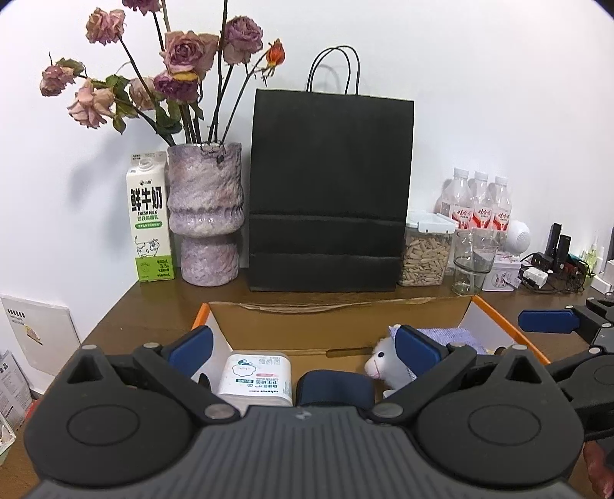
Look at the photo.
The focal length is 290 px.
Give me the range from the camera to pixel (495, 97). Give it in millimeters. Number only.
475
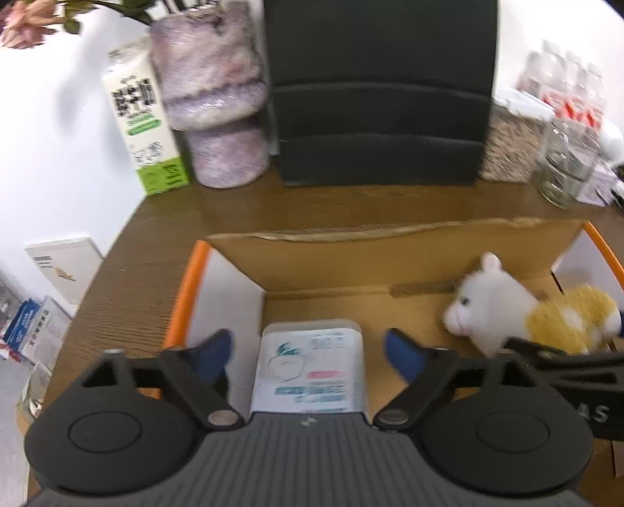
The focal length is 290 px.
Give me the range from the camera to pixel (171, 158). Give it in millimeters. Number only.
360
